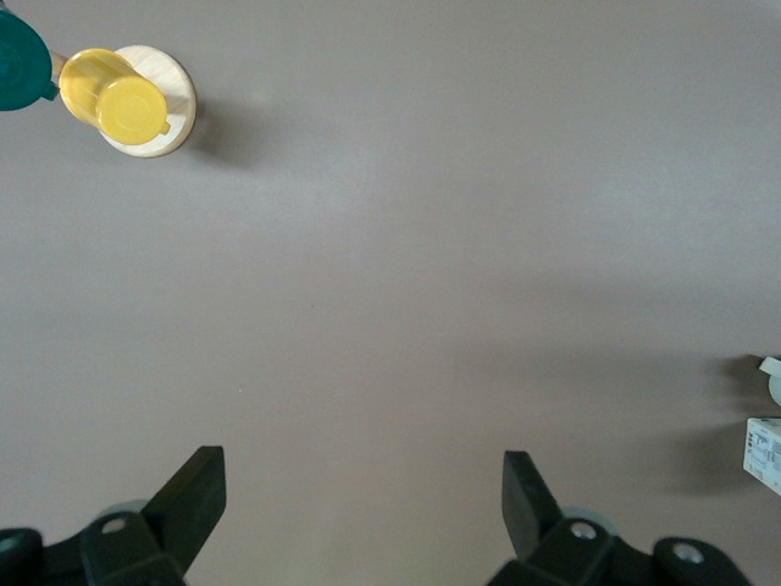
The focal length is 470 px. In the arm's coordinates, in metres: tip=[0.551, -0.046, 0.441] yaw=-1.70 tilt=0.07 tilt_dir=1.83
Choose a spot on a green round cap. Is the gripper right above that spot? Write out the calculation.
Green round cap: at (26, 60)
Where the gripper would land: (410, 306)
Offset right in the image ≈ -0.258 m
Offset up in the image ≈ 0.215 m
Image right, in the arm's axes = (cos(yaw), sin(yaw)) = (cos(-1.70), sin(-1.70)) = (-0.129, -0.992)
Image up, in the arm's axes = (-sin(yaw), cos(yaw)) = (0.992, -0.129)
Move = offset right × image right + offset up × image up = -0.258 × (-0.129, -0.992) + 0.215 × (0.992, -0.129) = (0.247, 0.228) m
New position = tip + move = (0.551, -0.046) + (0.247, 0.228) = (0.798, 0.182) m
Distance to move = √(0.247² + 0.228²) = 0.336 m
Lined up (within 0.02 m)? 0.336 ≥ 0.02, so no
